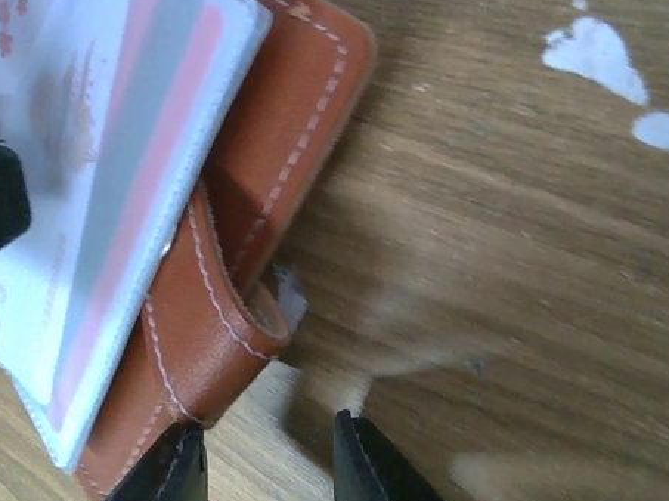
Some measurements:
Relative to where the jaws point in the wrist view, the card holder at pixel <211, 325> is 2.4 cm up.
The TCP must translate sideways to align with the card holder at pixel <211, 325>, by 0.9 cm to the left.
